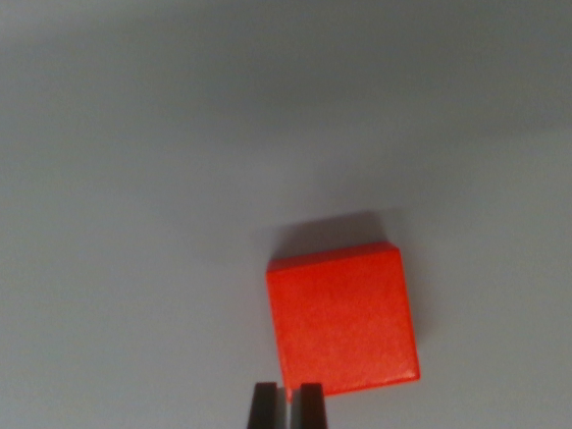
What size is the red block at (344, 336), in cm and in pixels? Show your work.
Real size ≈ 4.6 cm
Edges: (330, 251), (353, 389)
Size in the image = sqrt((353 - 330)^2 + (389 - 251)^2) = 140 px
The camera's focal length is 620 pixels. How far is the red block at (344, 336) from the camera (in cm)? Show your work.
Distance = focal length * real size / size in the image = 620 * 4.6 / 140 = 20.4 cm
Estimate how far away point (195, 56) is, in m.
0.22
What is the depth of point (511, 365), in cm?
22.6
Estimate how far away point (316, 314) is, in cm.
20.6
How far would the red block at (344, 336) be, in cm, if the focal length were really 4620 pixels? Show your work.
Distance = focal length * real size / size in the image = 4620 * 4.6 / 140 = 151.8 cm
